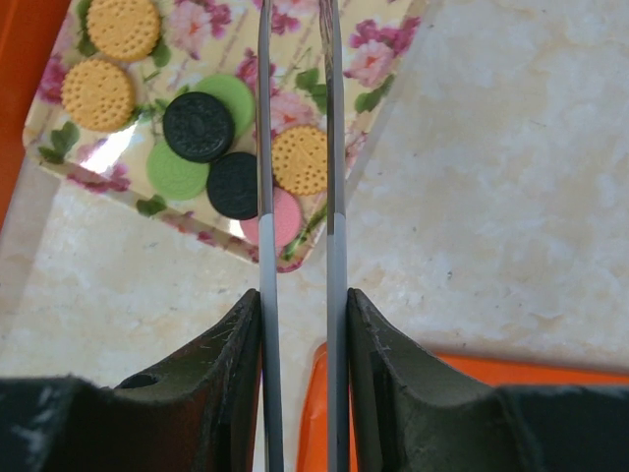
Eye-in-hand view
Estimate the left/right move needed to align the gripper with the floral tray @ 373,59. 4.3 cm right
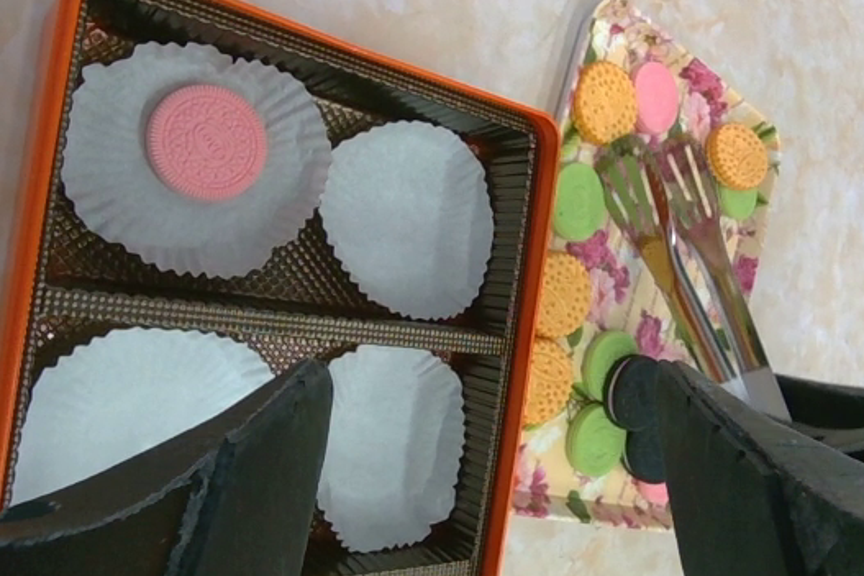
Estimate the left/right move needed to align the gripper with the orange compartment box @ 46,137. 13.0 cm left
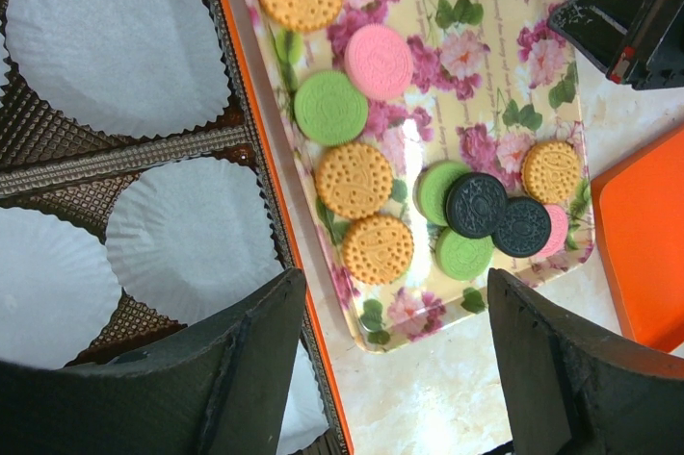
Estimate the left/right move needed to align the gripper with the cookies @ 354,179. 2.6 cm left
